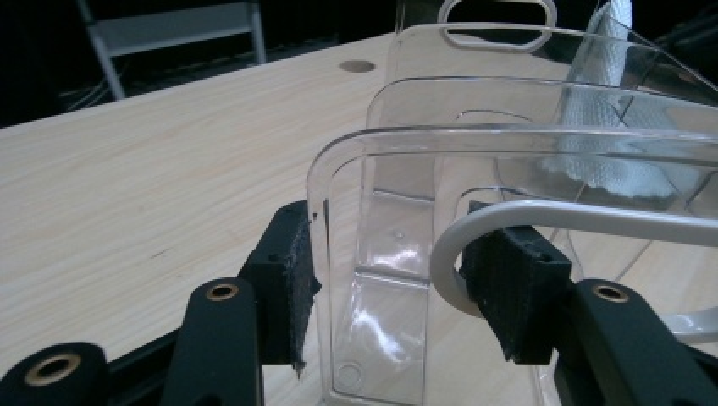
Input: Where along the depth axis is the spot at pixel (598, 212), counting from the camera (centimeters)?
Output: Approx. 7.8 centimeters
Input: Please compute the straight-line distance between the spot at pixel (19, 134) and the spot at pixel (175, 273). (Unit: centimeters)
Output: Approx. 26.4 centimeters
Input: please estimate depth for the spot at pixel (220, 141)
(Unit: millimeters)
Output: Approx. 347 millimeters
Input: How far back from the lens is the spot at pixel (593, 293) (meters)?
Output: Approx. 0.065 meters
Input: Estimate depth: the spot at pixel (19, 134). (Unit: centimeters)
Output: Approx. 34.6 centimeters
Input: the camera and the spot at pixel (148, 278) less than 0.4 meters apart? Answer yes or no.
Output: Yes
